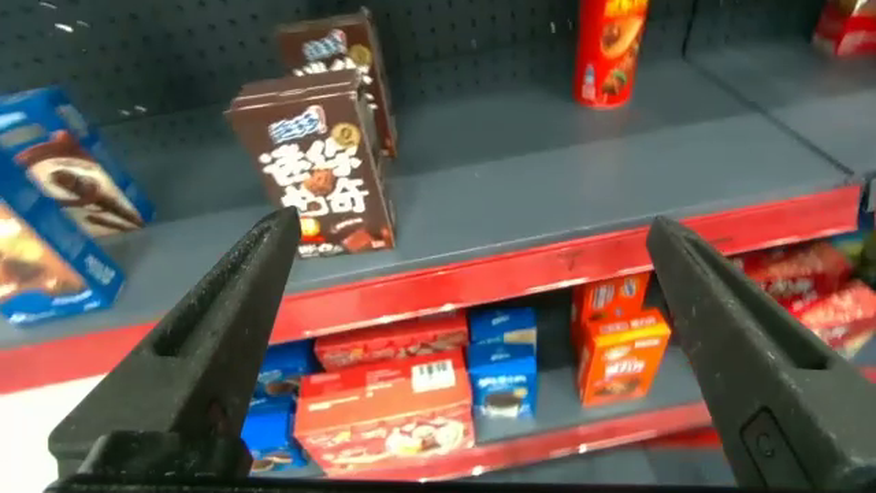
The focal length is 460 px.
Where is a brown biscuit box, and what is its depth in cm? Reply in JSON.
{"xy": [303, 122], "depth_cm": 30.7}
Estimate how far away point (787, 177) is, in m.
0.39
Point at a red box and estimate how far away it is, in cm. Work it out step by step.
Position in the image: (385, 411)
Edge pixels: (296, 429), (471, 401)
Span in the image = √((471 − 296)² + (429 − 401)²) = 177 px
Actual span ≈ 21.9 cm
Distance from the camera = focal length × actual span / span in the image = 460 × 21.9 / 177 = 56.9 cm
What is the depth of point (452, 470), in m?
0.67
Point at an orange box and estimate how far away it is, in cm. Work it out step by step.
Position in the image: (609, 299)
Edge pixels: (574, 305), (646, 292)
Span in the image = √((646 − 574)² + (305 − 292)²) = 73 px
Actual span ≈ 10.5 cm
Distance from the camera = focal length × actual span / span in the image = 460 × 10.5 / 73 = 66.2 cm
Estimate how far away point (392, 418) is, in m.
0.56
